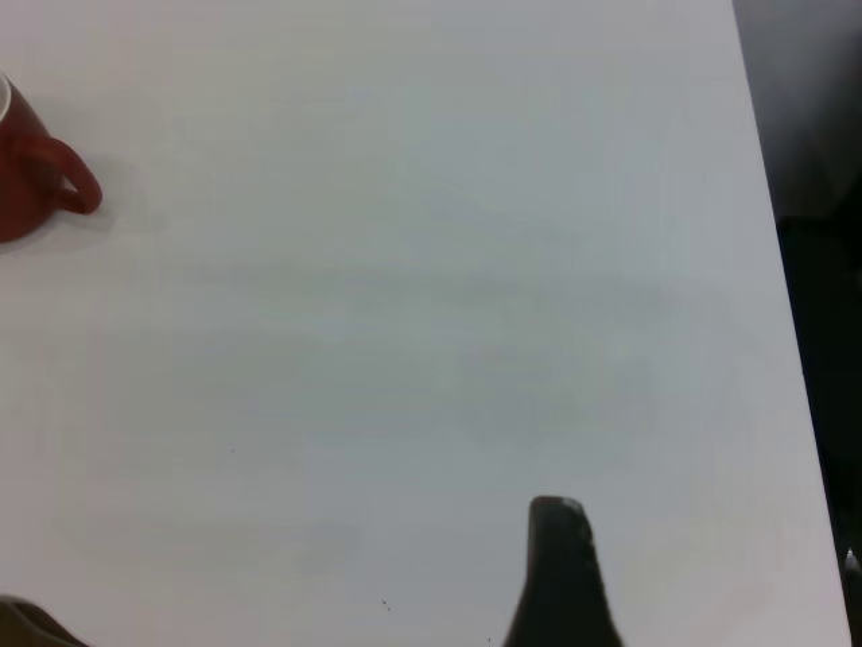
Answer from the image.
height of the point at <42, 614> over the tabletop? ~0.000 meters
